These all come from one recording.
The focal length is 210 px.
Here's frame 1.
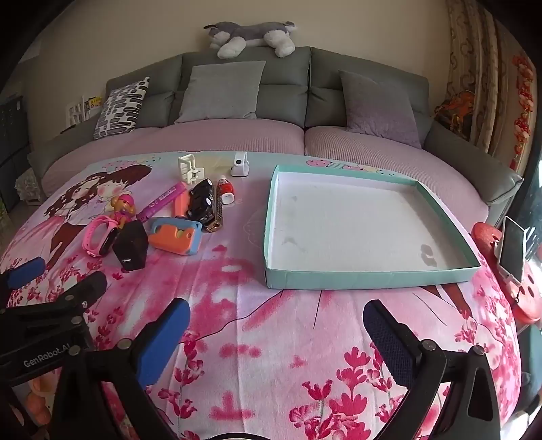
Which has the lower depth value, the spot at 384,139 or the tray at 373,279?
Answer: tray at 373,279
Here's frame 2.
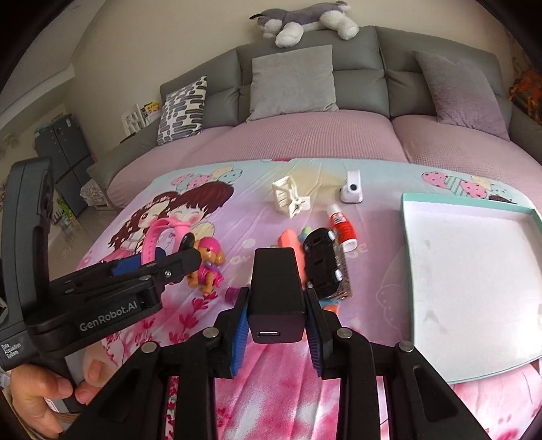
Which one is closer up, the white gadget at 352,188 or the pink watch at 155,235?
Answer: pink watch
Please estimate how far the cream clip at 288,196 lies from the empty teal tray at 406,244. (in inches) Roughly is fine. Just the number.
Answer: 6
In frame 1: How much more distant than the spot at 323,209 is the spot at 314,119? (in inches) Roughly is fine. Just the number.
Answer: 25
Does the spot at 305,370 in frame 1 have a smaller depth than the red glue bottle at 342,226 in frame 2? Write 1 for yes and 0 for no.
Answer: 1
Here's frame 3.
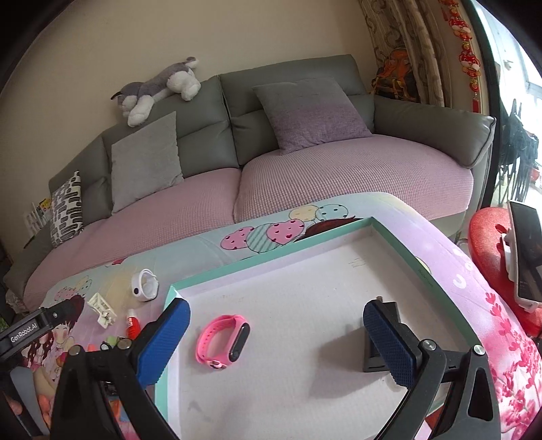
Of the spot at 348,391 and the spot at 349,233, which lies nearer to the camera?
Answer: spot at 348,391
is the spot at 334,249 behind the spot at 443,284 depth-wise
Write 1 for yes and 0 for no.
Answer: 1
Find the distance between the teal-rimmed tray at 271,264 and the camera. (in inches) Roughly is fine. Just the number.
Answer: 10
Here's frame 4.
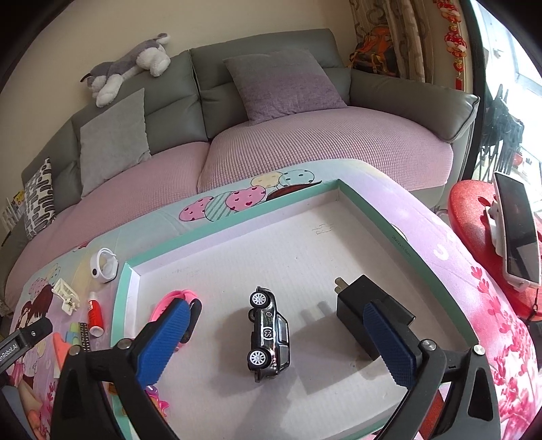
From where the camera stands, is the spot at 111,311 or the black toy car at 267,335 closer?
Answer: black toy car at 267,335
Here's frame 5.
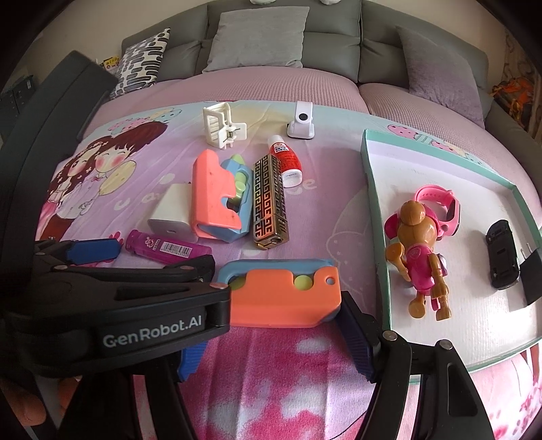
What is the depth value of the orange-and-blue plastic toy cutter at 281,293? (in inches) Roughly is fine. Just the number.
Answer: 4
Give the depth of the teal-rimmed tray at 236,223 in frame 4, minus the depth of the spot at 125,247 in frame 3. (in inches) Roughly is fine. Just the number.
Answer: -9
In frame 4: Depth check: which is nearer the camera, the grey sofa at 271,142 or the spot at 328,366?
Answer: spot at 328,366
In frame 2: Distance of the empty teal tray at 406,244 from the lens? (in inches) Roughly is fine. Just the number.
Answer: 8
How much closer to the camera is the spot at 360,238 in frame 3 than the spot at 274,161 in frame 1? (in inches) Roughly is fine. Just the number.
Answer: 7
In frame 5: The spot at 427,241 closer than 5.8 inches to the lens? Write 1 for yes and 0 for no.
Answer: 1
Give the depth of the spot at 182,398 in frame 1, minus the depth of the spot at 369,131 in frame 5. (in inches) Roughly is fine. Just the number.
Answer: -3
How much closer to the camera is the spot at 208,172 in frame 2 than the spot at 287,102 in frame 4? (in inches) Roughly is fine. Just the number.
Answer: 6
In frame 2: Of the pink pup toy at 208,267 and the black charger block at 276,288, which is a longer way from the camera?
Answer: pink pup toy
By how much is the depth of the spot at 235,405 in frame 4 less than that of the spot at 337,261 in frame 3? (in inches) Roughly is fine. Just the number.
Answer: 5
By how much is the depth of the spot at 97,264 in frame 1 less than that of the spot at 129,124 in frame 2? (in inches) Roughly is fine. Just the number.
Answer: 49
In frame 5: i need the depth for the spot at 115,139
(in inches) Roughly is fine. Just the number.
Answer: 11
